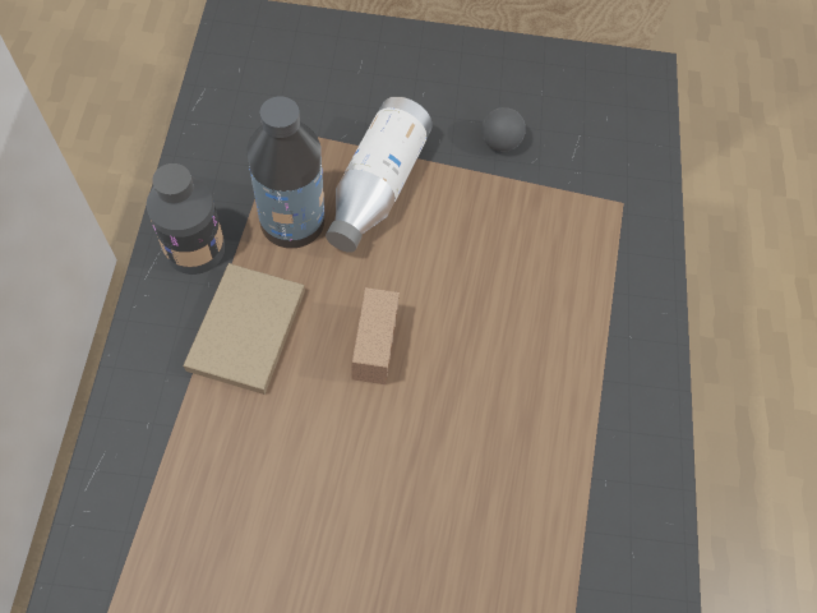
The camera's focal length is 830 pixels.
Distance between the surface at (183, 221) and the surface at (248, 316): 10 cm
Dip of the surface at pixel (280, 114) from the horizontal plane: 0 degrees
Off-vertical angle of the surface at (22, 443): 0 degrees
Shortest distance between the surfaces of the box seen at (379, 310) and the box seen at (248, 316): 6 cm
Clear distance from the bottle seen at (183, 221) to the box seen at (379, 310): 14 cm
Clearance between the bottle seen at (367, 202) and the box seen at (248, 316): 5 cm
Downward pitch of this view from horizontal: 64 degrees
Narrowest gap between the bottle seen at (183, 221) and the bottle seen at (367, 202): 9 cm
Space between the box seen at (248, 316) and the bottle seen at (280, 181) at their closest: 4 cm
